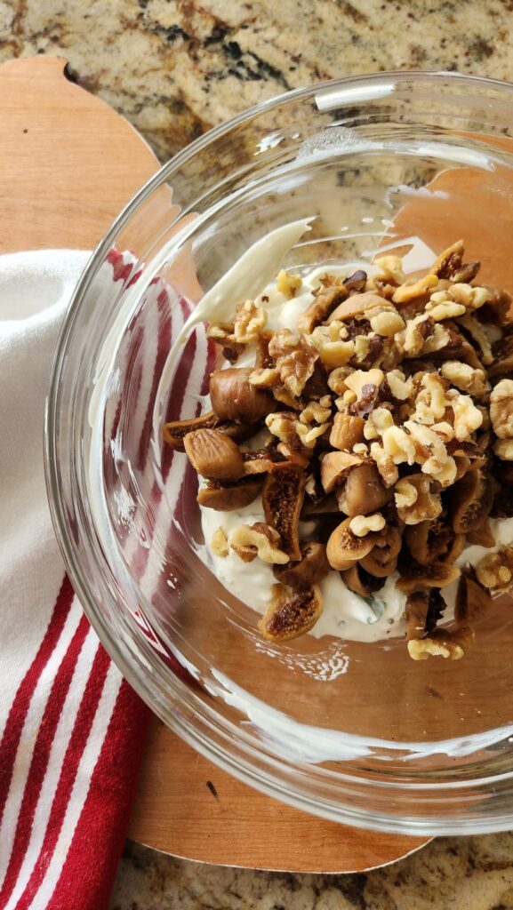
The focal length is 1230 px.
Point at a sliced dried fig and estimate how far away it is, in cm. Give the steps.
Pixel: (284, 504)
Edge pixels: (282, 464), (291, 560)
Size in pixels = sqrt((291 - 282)^2 + (560 - 464)^2) = 96 px
Real size: about 3.0 cm
Distance = focal length * real size / size in pixels = 1230 * 3.0 / 96 = 38.4 cm
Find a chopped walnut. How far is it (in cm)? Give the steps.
Pixel: (442, 644)
Edge pixels: (408, 650), (473, 638)
Size in pixels = sqrt((473 - 408)^2 + (650 - 638)^2) = 66 px
Real size: about 2.1 cm
Distance = focal length * real size / size in pixels = 1230 * 2.1 / 66 = 39.1 cm
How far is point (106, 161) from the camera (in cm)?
48.0
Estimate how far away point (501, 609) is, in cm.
43.3
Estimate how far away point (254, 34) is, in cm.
51.1
